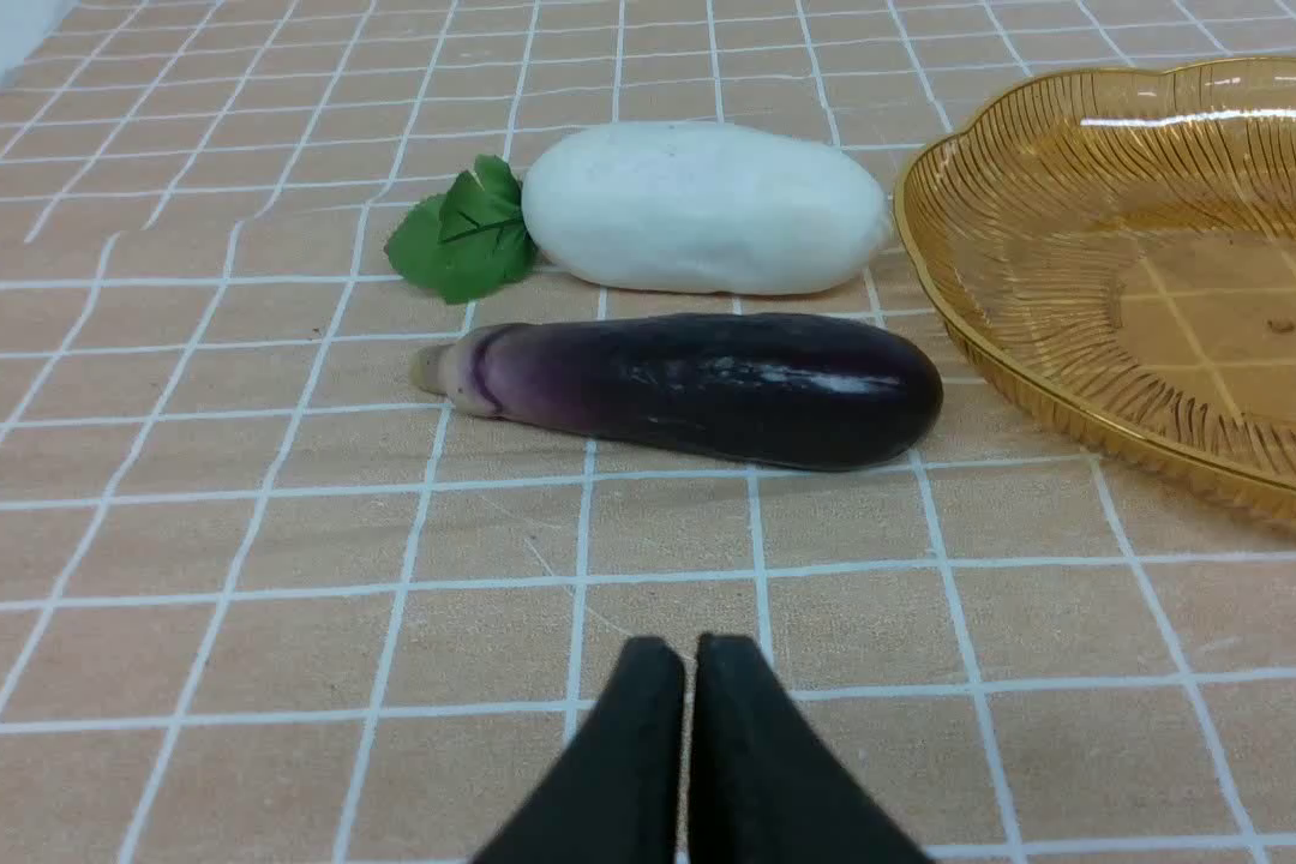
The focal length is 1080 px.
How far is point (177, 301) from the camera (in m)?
0.40
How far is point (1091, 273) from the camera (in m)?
0.38
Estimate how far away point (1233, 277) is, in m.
0.38
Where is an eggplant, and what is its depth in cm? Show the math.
Pixel: (772, 388)
Endpoints: (448, 344), (940, 410)
Size in pixels = sqrt((940 - 448)**2 + (410 - 344)**2) = 496 px
Physical size ~ 14.9 cm
Depth = focal length * physical size / size in pixels = 1080 * 14.9 / 496 = 32.4 cm
